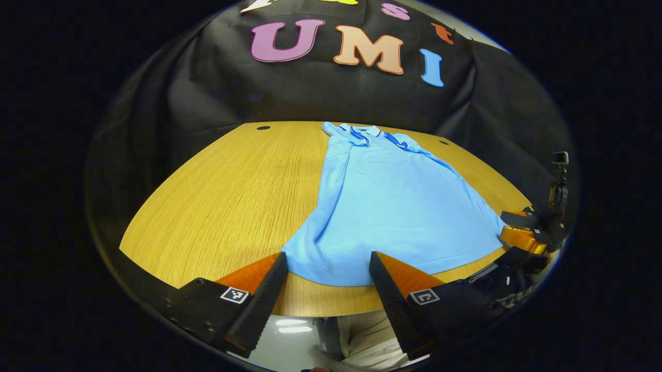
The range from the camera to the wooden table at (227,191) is 23 cm.
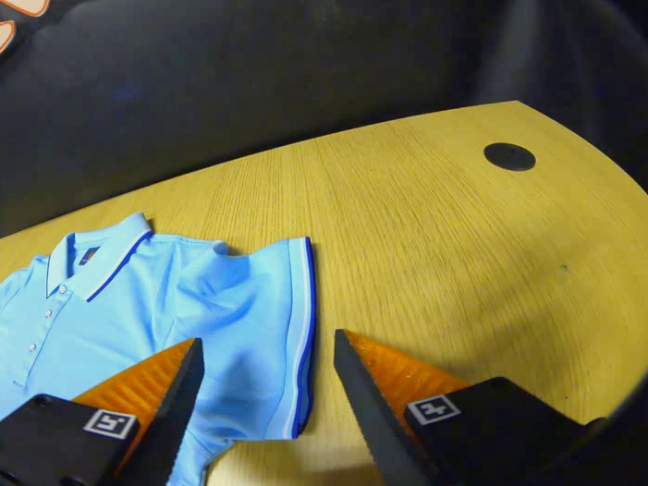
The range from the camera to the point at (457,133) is 30 cm.
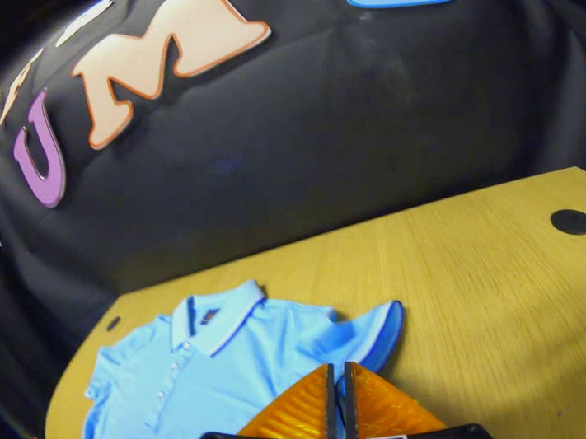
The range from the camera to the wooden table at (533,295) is 13 cm.
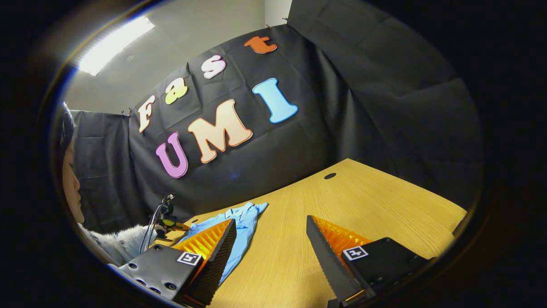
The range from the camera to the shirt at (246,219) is 47 cm.
